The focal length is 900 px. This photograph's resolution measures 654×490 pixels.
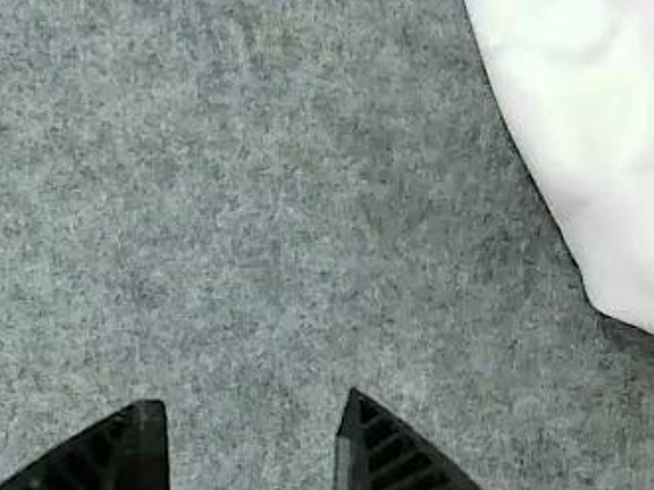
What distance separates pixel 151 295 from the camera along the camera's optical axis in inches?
9.43

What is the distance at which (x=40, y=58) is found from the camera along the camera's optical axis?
23.8 centimetres

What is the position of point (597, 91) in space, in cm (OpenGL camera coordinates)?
(6.8, 3.9, -24.4)

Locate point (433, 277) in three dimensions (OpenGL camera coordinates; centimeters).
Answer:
(2.8, -0.9, -24.9)

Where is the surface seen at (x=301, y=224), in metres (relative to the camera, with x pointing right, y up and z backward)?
(-0.007, 0.006, -0.245)

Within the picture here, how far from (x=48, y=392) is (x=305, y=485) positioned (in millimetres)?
74

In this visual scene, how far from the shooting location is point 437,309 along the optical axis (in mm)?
248

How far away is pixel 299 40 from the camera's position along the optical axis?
247mm

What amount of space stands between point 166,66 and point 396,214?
74 millimetres

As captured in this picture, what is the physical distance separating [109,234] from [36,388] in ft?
0.15

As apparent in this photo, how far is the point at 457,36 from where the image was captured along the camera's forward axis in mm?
252

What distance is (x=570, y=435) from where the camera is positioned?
0.825 feet

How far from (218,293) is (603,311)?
0.335ft

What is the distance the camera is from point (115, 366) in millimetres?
238

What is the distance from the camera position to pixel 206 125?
242mm

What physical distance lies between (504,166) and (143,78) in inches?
3.95

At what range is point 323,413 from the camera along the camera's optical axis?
244 mm

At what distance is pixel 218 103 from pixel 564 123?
8.9 cm
